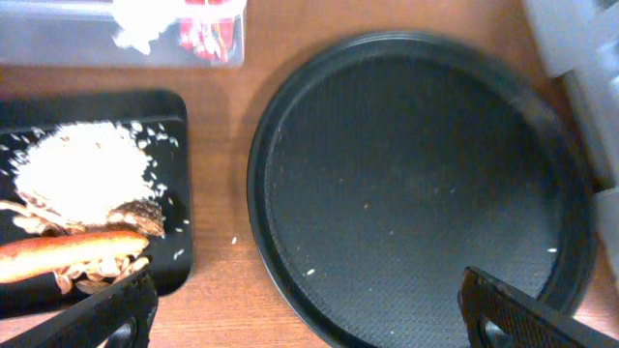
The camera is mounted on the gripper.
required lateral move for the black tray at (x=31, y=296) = Left.
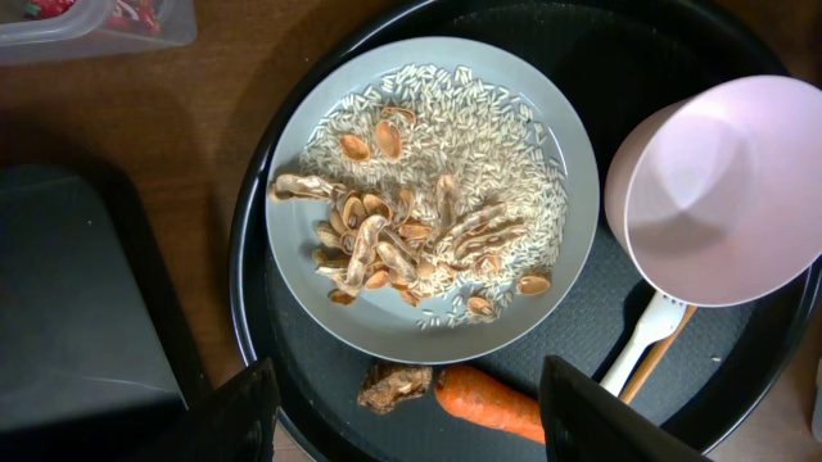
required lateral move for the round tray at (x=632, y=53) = Right.
